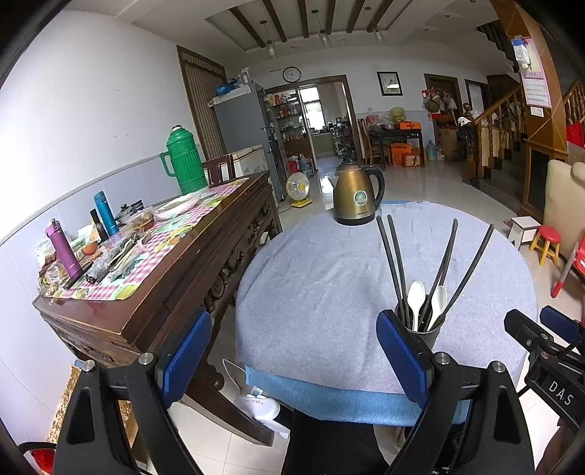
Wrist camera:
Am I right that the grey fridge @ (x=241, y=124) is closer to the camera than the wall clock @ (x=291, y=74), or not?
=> yes
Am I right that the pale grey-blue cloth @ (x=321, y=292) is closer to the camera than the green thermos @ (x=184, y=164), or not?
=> yes
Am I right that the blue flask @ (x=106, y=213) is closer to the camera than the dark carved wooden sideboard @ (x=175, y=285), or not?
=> no
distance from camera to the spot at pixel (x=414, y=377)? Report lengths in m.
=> Roughly 0.068 m from the viewpoint.
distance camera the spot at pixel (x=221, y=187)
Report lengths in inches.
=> The camera is 35.8 in from the spot at pixel (x=221, y=187).
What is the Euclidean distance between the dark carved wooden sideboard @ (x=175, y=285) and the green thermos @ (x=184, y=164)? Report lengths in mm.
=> That's roughly 631 mm.
